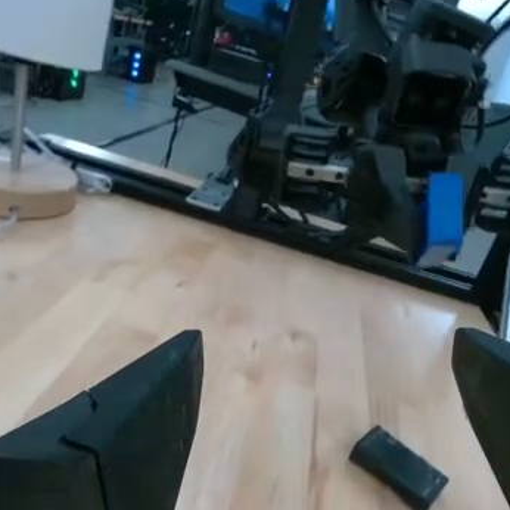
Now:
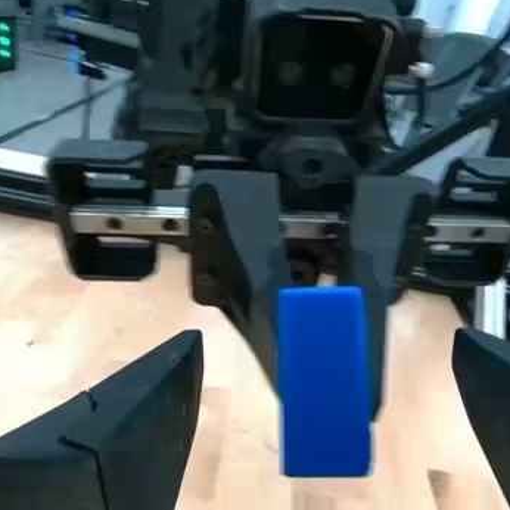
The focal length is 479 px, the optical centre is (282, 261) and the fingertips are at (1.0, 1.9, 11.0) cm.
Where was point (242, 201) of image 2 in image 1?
[387, 159]
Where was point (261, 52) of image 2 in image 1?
[403, 88]
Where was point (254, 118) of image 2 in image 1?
[390, 123]
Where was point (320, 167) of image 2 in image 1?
[425, 150]
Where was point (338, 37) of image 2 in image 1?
[443, 83]
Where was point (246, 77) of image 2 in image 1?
[389, 100]
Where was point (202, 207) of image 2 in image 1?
[363, 162]
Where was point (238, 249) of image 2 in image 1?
[384, 182]
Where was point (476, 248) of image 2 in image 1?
[509, 210]
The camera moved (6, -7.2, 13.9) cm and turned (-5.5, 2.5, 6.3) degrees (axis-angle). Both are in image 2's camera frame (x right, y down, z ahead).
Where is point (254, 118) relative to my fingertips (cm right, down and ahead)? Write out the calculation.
In image 1: (390, 123)
Lens distortion: small
Without the rotation = (390, 123) rotated by (5.5, -2.5, -6.3) degrees = (353, 63)
Disparity in x = 353 − 254 = 99 px
Pixels from centre = 353 − 282 = 71 px
Depth = (focal length × move right − pixels from centre × move ahead) / disparity = (479 × 6 − 71 × 13.9) / 99 = (2874 − 986.9) / 99 = 1887.1 / 99 = 19.1 cm
Right of the camera = (x − centre x) × depth / focal length = (254 − 282) × 19.1 / 479 = -1.1 cm
Down from the camera = (y − centre y) × depth / focal length = (118 − 261) × 19.1 / 479 = -5.7 cm
From the fingertips = (right, down, depth) − fingertips = (-1.1, -5.7, 19.1) − (1.0, 1.9, 11.0) = (-2.1, -7.6, 8.1) cm
Would closing now pinch that exact spot? no
